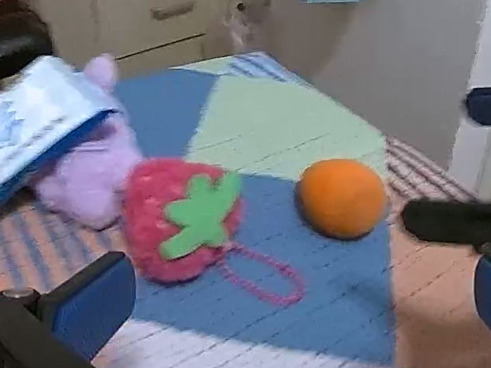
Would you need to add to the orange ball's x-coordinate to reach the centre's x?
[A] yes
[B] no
[B]

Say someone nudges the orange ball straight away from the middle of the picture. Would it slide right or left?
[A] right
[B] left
[A]

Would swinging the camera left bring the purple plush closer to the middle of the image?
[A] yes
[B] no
[A]

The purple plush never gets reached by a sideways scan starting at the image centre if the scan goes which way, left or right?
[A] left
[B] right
[B]

